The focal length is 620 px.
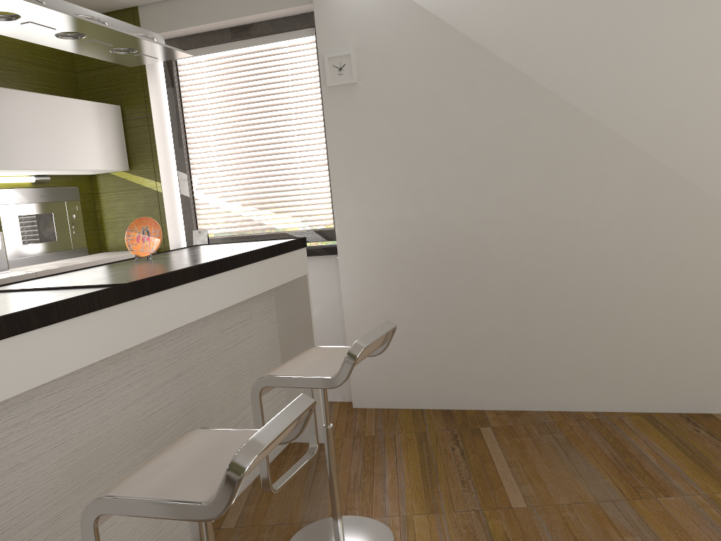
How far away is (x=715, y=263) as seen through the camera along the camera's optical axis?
322cm

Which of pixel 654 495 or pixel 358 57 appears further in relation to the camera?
pixel 358 57

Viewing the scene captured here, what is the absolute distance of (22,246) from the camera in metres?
3.77

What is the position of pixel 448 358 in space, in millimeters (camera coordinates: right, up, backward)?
(520, -524, -3706)

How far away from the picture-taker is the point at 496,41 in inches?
132

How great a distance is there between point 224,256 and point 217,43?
7.02ft

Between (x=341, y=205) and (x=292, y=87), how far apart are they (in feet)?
35.4

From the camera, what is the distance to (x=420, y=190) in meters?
3.60

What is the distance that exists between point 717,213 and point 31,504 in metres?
3.24

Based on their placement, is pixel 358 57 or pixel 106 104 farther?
pixel 106 104

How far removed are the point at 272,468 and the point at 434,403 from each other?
43.3 inches

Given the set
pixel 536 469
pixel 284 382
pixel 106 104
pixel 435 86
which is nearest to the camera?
pixel 284 382

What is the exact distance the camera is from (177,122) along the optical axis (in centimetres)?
429

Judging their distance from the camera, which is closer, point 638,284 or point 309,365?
point 309,365

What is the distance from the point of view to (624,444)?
3.06 meters

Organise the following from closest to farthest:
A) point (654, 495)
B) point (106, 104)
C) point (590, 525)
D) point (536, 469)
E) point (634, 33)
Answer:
point (590, 525) < point (654, 495) < point (536, 469) < point (634, 33) < point (106, 104)

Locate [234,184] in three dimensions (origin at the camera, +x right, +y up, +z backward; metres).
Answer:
(-0.87, 0.59, -4.28)

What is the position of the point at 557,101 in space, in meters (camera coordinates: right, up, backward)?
(1.05, 0.90, -3.32)

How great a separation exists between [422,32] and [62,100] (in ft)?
7.04

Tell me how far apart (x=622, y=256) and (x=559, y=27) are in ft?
4.10

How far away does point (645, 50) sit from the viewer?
316cm

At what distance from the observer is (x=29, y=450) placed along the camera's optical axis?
1.79 m

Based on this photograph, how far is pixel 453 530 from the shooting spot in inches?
96.2
